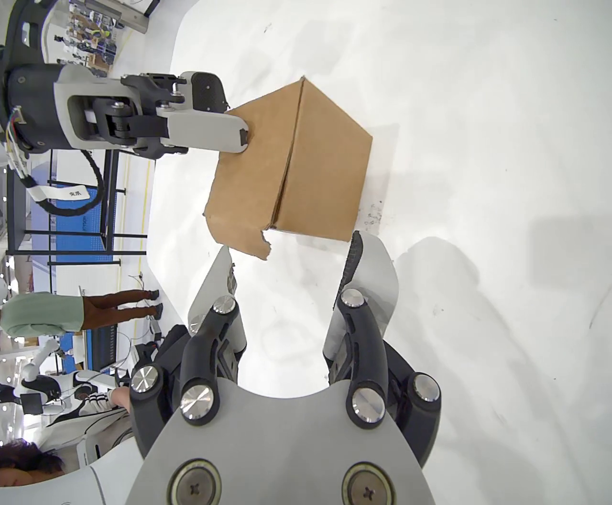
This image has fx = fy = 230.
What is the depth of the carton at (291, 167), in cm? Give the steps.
True size ≈ 8.2 cm
Endpoints: (276, 229), (313, 84)
Apparent size = √((313 − 276)² + (229 − 84)²) = 150 px
Distance = focal length × true size / apparent size = 230 × 8.2 / 150 = 12.6 cm
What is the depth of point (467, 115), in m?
0.125
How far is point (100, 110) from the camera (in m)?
0.128
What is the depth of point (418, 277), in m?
0.145
